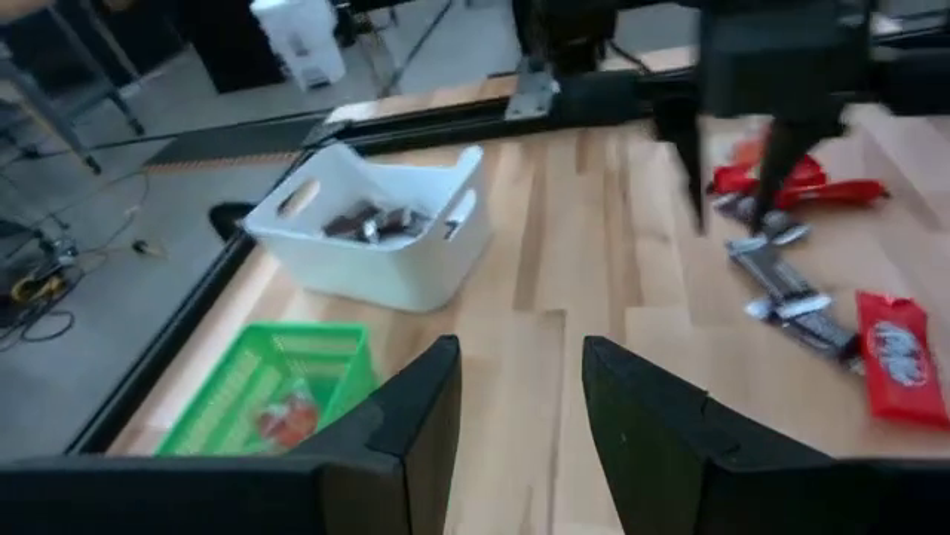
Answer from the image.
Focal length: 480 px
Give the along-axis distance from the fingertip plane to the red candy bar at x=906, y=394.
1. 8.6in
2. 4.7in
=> 2.
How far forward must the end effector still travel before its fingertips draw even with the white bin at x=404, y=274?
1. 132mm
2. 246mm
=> 2.
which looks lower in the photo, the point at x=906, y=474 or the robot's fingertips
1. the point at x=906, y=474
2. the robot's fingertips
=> 1.
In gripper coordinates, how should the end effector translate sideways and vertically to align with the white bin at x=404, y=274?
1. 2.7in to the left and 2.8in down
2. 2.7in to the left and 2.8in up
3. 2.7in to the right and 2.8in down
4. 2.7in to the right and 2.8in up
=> 1.
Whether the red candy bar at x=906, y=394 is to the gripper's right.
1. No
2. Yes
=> 2.
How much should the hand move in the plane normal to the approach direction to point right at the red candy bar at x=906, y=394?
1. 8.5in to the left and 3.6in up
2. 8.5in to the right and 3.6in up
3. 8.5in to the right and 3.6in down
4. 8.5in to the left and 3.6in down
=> 3.
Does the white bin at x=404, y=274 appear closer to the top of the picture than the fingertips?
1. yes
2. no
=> 1.
